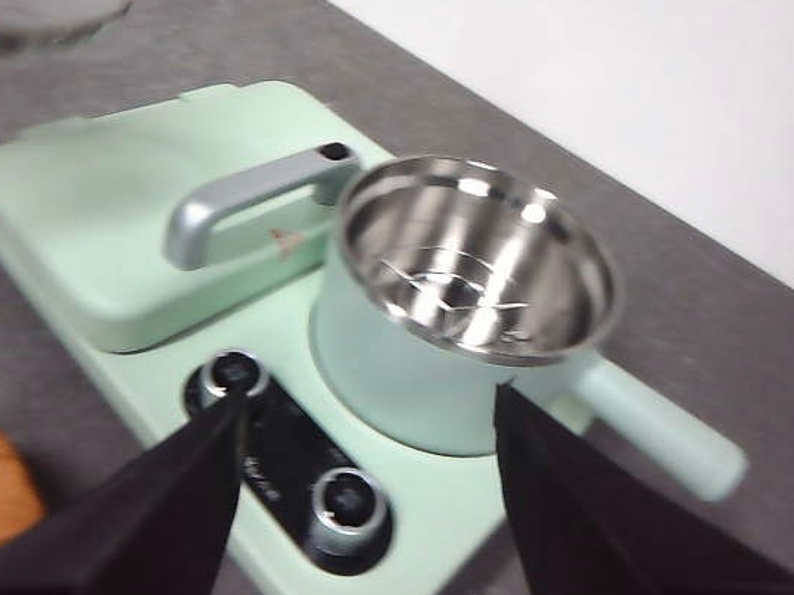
grip width for the knob seen at x=349, y=508 = 3.3 centimetres
depth of the knob seen at x=349, y=508 = 30.4 centimetres
